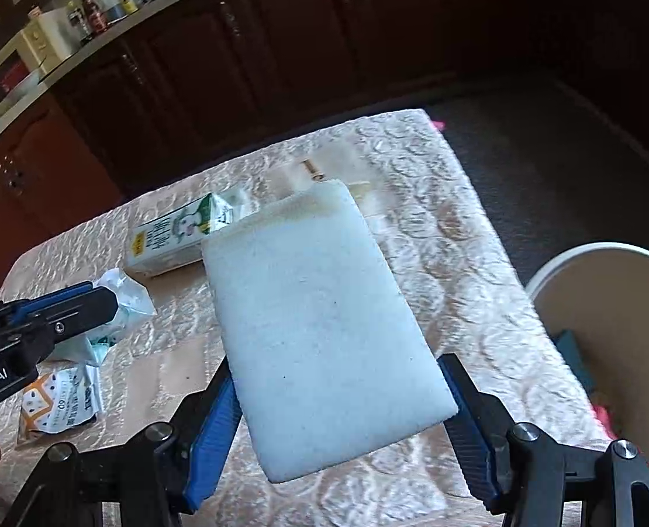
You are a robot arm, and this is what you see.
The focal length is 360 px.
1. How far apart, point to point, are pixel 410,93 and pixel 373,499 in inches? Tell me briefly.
Taking depth into account, pixel 410,93 and pixel 373,499 are 57.1 inches apart.
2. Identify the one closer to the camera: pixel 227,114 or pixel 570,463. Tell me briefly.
Looking at pixel 227,114 and pixel 570,463, the camera sits closer to pixel 570,463.
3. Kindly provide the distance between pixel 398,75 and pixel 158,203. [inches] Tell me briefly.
distance from pixel 398,75 to pixel 158,203 is roughly 45.2 inches
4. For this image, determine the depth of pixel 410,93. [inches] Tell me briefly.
Relative to the camera, pixel 410,93 sits at a depth of 51.5 inches.
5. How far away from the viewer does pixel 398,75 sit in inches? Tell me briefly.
The range from the camera to pixel 398,75 is 49.0 inches.
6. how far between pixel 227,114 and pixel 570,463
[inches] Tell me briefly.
The Euclidean distance from pixel 227,114 to pixel 570,463 measures 56.2 inches.
